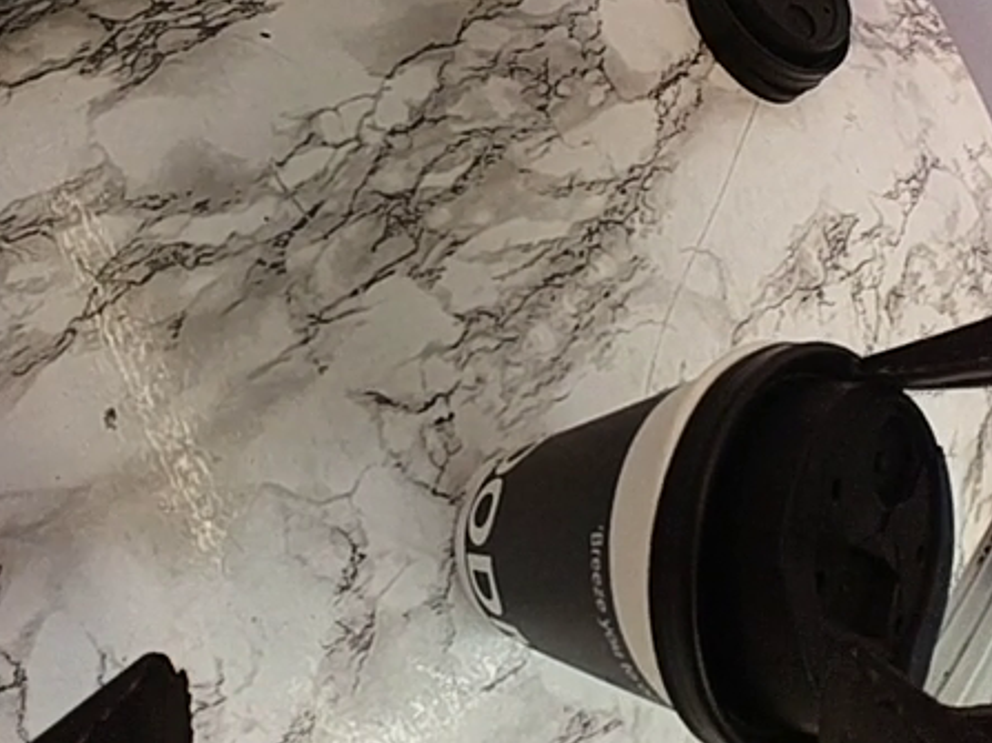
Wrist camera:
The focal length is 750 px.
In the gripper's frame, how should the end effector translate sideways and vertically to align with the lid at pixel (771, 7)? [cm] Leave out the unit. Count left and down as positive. (-12.8, -8.5)
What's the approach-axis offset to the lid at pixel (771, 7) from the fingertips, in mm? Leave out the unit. 285
